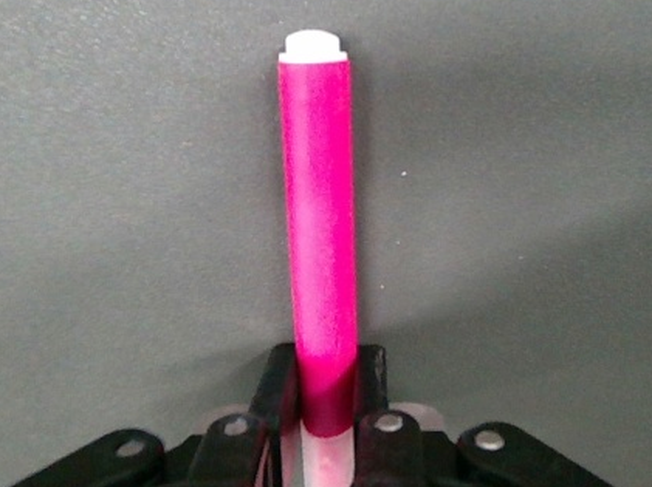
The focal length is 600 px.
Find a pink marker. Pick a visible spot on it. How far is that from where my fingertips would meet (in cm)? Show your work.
Where the fingertips would meet: at (329, 407), depth ≈ 16.4 cm
Pink marker: at (316, 81), depth ≈ 12.3 cm
Ahead = object depth − fingertip depth = 12.3 − 16.4 = -4.1 cm
Right of the fingertips ≈ 0.0 cm
Down from the fingertips ≈ -8.3 cm
Straight-line distance = √(ahead² + right² + down²) = √((-4.1)² + 0.0² + (-8.3)²) = 9.3 cm
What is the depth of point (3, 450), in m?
0.16
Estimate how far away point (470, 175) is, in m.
0.15
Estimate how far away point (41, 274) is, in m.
0.15
